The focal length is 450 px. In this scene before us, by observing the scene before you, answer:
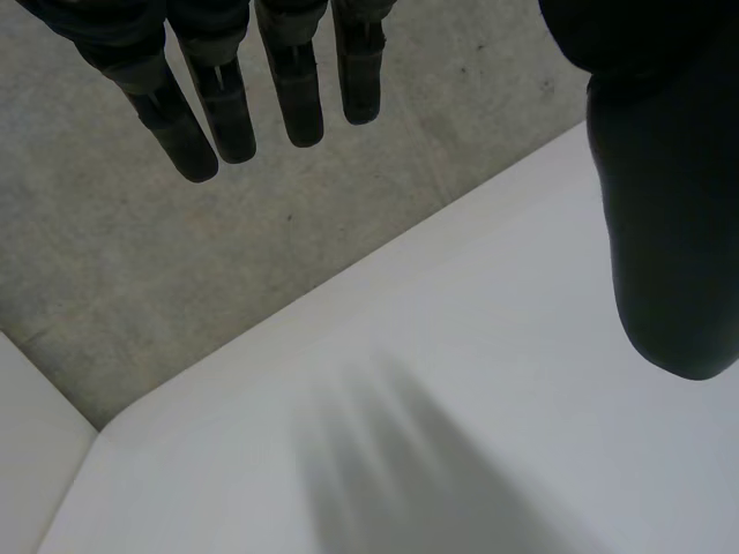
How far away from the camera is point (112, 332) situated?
1.875 feet

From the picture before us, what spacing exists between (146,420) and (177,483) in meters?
0.18

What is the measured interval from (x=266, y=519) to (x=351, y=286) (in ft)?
1.04

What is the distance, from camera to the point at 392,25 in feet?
1.91

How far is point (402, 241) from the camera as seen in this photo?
2.011 feet

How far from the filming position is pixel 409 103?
611mm

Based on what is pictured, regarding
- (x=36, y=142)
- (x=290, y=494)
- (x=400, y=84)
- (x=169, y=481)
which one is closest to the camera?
(x=290, y=494)

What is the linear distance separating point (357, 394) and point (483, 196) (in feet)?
1.20

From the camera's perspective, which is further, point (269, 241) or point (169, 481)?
point (269, 241)

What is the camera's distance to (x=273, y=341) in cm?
52.9

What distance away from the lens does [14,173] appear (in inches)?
19.85

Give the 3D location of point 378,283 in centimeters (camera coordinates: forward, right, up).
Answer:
(52.1, 0.9, -0.3)

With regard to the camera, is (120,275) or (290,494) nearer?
(290,494)

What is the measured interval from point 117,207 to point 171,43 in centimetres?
20.2

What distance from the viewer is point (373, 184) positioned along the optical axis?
0.62m

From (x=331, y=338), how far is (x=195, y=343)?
0.821ft

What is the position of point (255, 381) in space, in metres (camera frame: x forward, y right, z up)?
(0.456, -0.116, -0.101)

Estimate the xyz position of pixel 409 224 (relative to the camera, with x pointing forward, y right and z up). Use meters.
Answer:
(0.648, 0.055, 0.080)

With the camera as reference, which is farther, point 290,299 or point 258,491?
point 290,299

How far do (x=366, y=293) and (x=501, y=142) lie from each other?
1.079 ft

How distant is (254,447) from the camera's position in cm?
35.0

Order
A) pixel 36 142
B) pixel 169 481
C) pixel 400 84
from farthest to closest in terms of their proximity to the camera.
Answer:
pixel 400 84
pixel 36 142
pixel 169 481

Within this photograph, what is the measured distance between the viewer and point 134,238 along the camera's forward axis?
0.55m
